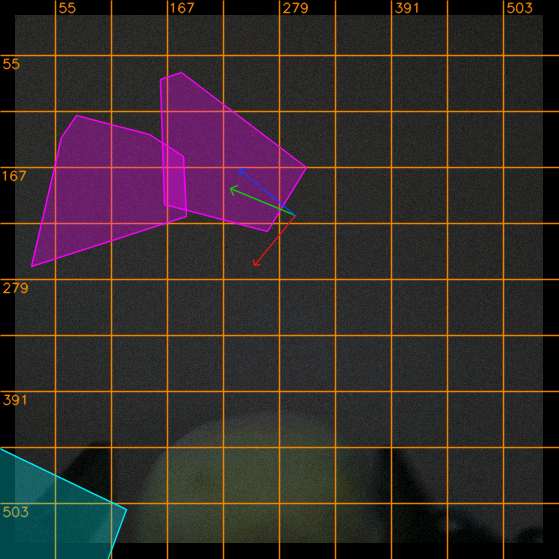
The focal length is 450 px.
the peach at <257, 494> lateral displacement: Right: 0.004 m
